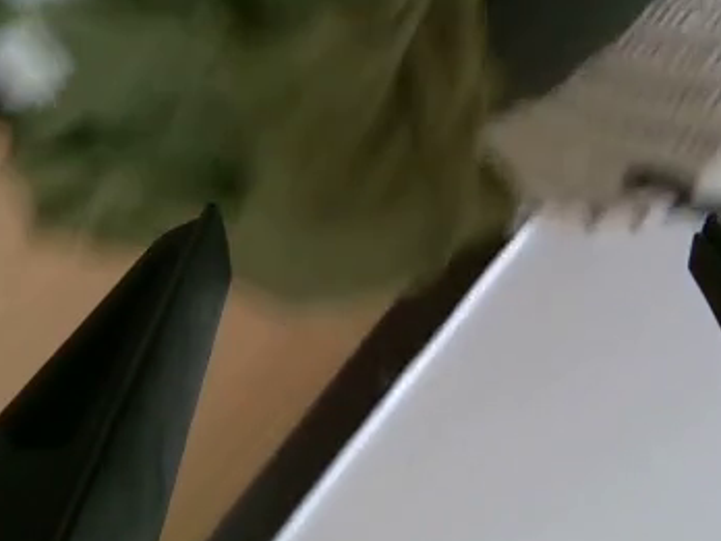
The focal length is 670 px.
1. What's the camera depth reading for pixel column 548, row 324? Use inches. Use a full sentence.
The camera is separated from pixel column 548, row 324 by 29.5 inches.
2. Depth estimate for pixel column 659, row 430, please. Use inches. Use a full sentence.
The distance between the lens and pixel column 659, row 430 is 24.3 inches.
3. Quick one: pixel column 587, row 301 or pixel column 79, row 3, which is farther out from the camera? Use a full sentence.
Of pixel column 79, row 3 and pixel column 587, row 301, the more distant from the viewpoint is pixel column 587, row 301.
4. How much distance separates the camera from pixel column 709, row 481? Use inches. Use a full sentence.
From the look of it, pixel column 709, row 481 is 22.4 inches from the camera.
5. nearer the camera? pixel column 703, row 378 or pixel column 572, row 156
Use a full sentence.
Of pixel column 703, row 378 and pixel column 572, row 156, the shallower in depth is pixel column 572, row 156.
